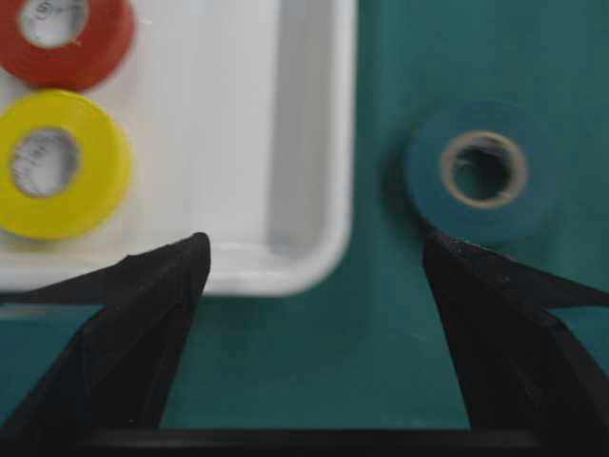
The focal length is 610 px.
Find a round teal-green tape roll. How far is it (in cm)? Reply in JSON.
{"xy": [498, 133], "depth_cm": 28.3}
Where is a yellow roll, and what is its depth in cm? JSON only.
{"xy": [49, 124], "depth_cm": 29.8}
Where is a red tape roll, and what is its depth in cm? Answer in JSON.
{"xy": [74, 66], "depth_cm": 30.2}
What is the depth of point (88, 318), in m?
0.100
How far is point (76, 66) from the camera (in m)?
0.302
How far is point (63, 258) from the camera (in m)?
0.299
